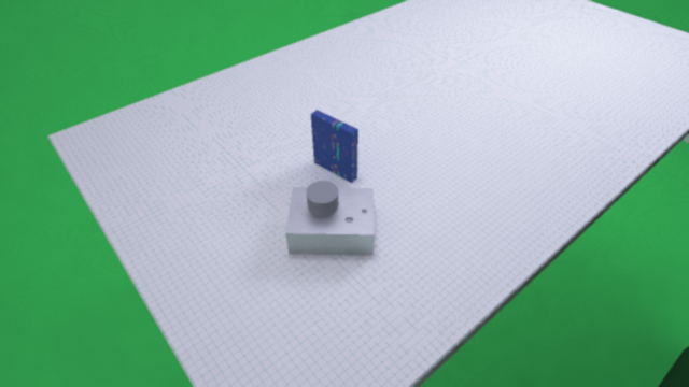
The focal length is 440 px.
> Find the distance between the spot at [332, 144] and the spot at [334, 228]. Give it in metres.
0.15m
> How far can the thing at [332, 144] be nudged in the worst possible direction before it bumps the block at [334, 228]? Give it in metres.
0.05m
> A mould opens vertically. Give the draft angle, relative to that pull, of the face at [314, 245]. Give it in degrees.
0°
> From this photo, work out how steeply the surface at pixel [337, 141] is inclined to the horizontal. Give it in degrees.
90°
